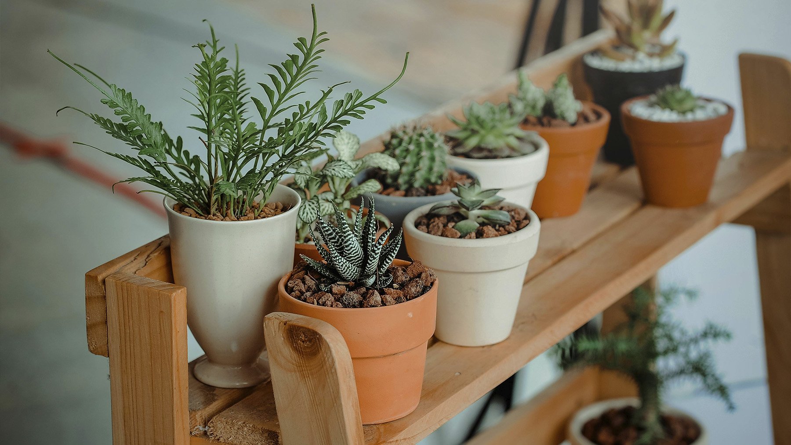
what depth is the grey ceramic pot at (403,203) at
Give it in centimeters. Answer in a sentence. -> The grey ceramic pot at (403,203) sits 87.2 cm from the camera.
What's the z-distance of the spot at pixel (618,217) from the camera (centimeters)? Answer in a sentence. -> The camera is separated from the spot at pixel (618,217) by 108.0 cm.
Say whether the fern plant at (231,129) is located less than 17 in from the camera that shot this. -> No.
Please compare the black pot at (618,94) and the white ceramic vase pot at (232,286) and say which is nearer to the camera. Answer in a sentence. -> In the comparison between the black pot at (618,94) and the white ceramic vase pot at (232,286), the closer to the camera is the white ceramic vase pot.
